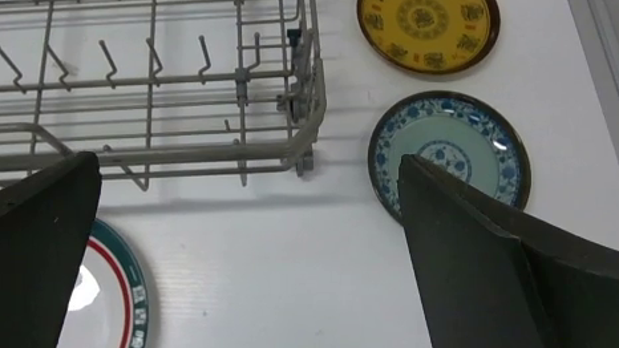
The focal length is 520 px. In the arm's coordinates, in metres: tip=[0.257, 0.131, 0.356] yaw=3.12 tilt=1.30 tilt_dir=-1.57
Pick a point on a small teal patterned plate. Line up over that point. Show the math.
Small teal patterned plate: at (448, 153)
Spot straight below the gripper: (284, 282)
Gap right in the image: about 0.159 m
Gap up in the image: about 0.119 m
Image right, in the arm's axes = (cos(yaw), sin(yaw)) = (cos(3.12), sin(3.12)) = (-1.000, 0.022)
Image up, in the arm's axes = (-sin(yaw), cos(yaw)) = (-0.022, -1.000)
Move = gap right * image right + gap up * image up = 0.159 * (-1.000, 0.022) + 0.119 * (-0.022, -1.000) = (-0.162, -0.116) m
New position = tip + move = (0.257, 0.131) + (-0.162, -0.116) = (0.095, 0.015) m
Length of the move = sqrt((-0.162)^2 + (-0.116)^2) = 0.199 m
Lined up before the move (within 0.02 m)? 0.199 >= 0.02, so no
